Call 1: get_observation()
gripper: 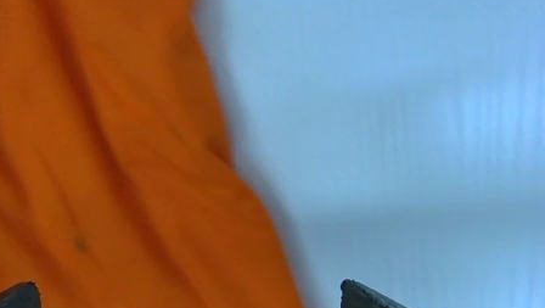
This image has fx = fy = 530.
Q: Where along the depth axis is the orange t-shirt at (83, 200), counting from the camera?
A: 235 mm
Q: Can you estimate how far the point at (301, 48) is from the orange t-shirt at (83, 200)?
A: 118 mm
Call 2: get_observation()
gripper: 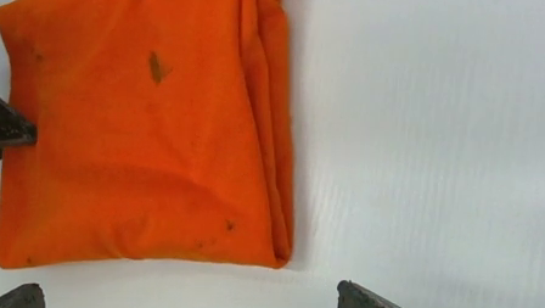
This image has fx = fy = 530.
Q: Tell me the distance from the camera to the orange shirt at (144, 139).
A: 306 mm
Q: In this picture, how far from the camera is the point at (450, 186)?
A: 251 mm
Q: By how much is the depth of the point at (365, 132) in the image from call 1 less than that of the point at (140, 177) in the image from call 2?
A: 87 mm
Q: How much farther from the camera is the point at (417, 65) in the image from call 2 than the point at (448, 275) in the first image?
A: 54 mm
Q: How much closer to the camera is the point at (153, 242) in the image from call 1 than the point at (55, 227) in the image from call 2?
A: 89 mm
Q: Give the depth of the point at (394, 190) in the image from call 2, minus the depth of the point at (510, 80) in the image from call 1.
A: 56 mm
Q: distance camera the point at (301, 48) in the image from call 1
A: 218 mm
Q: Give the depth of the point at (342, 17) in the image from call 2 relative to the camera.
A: 288 mm
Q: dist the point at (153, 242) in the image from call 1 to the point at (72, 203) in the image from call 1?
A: 44 mm
